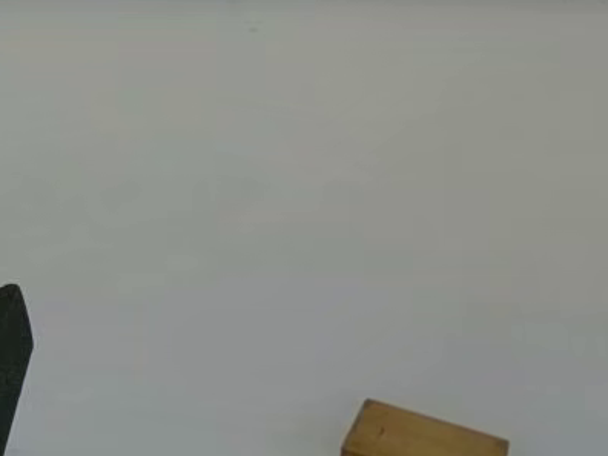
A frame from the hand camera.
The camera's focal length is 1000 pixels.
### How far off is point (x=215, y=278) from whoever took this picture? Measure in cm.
The camera is 46.1 cm from point (x=215, y=278).

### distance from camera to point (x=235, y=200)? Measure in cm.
I'd say 51.1 cm.

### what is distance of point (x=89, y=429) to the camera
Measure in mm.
Somewhere near 388 mm.

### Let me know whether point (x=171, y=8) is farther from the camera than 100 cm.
no

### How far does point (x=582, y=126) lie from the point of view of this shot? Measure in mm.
Roughly 566 mm from the viewpoint.

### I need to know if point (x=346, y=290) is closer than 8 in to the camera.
no

